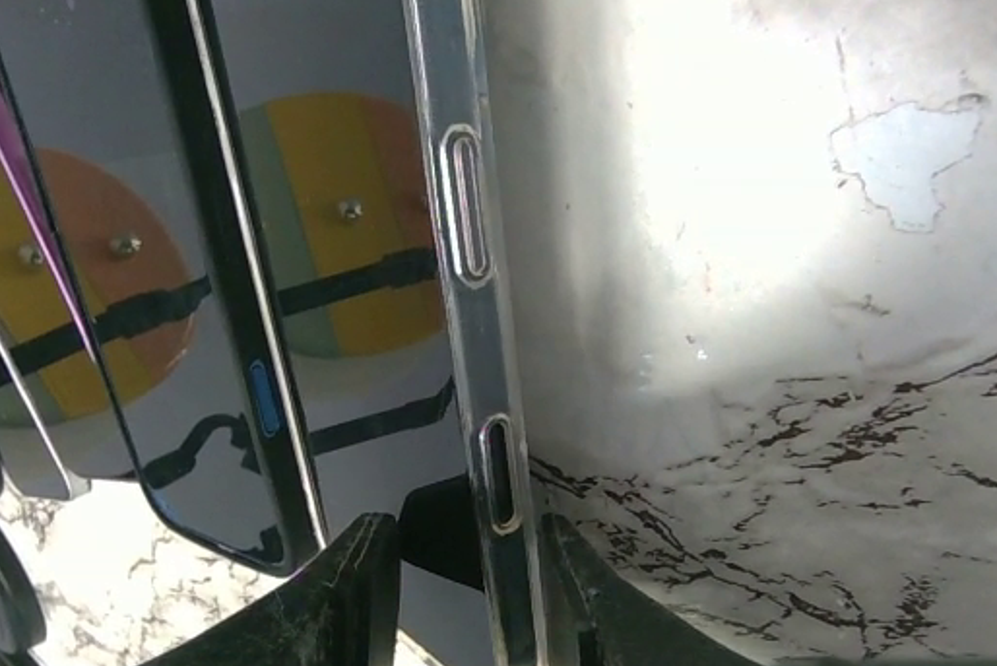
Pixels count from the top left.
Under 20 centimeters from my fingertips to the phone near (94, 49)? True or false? true
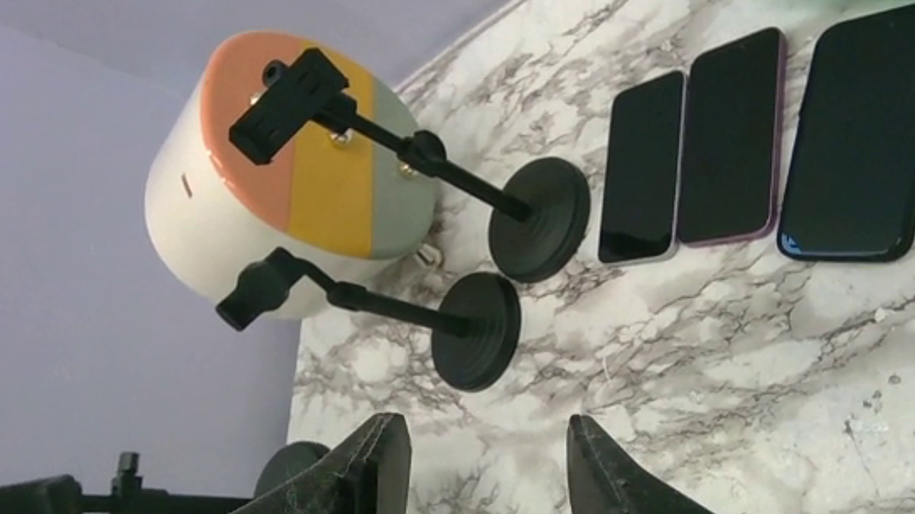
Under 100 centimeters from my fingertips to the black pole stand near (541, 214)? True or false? true
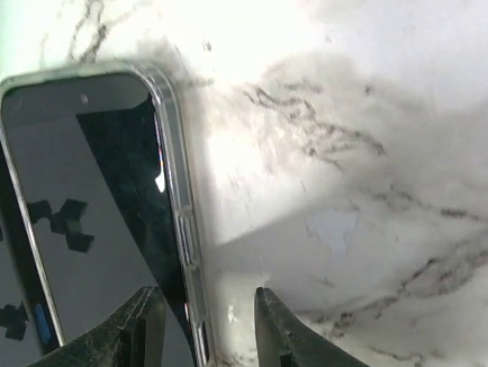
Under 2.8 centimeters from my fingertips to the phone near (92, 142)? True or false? false
